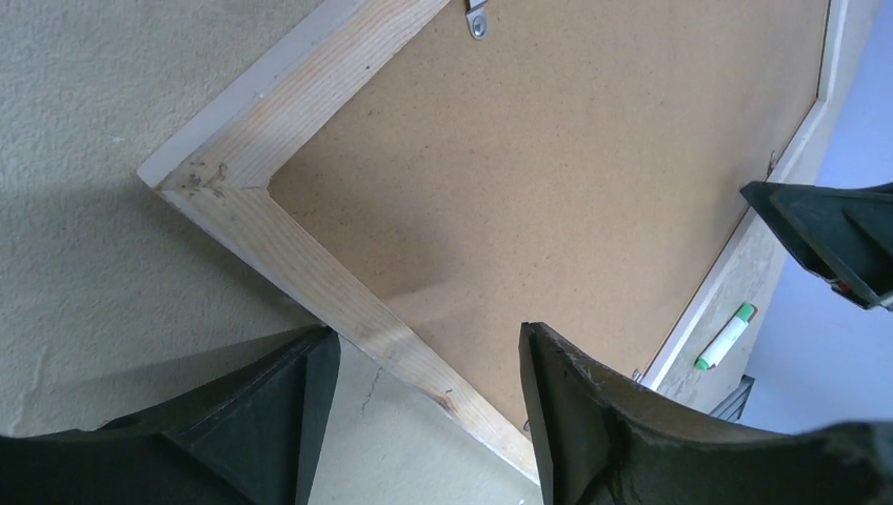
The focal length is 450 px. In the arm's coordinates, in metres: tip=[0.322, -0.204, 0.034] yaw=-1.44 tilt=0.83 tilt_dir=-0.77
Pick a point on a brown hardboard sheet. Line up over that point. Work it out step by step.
Brown hardboard sheet: at (516, 183)
Spot straight below the gripper: (395, 312)
Offset right in the image: about 0.060 m
Offset up in the image: about 0.039 m
Image right, in the arm's axes = (cos(yaw), sin(yaw)) = (cos(-1.44), sin(-1.44)) = (0.130, -0.991)
Image up, in the arm's axes = (-sin(yaw), cos(yaw)) = (0.991, 0.130)
Move = offset right * image right + offset up * image up = 0.060 * (0.130, -0.991) + 0.039 * (0.991, 0.130) = (0.046, -0.054) m
Target = tip + move = (0.322, -0.204) + (0.046, -0.054) = (0.368, -0.258) m
Length of the move = sqrt(0.046^2 + (-0.054)^2) = 0.071 m
Lined up before the move (within 0.02 m)? 0.071 >= 0.02, so no
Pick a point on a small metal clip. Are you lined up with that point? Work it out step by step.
Small metal clip: at (475, 23)
Spot straight below the gripper: (395, 312)
Offset right in the image: about 0.031 m
Offset up in the image: about 0.095 m
Image right, in the arm's axes = (cos(yaw), sin(yaw)) = (cos(-1.44), sin(-1.44)) = (0.130, -0.991)
Image up, in the arm's axes = (-sin(yaw), cos(yaw)) = (0.991, 0.130)
Move = offset right * image right + offset up * image up = 0.031 * (0.130, -0.991) + 0.095 * (0.991, 0.130) = (0.098, -0.018) m
Target = tip + move = (0.322, -0.204) + (0.098, -0.018) = (0.420, -0.222) m
Length of the move = sqrt(0.098^2 + (-0.018)^2) = 0.100 m
Lined up (within 0.02 m)? 0.100 >= 0.02, so no
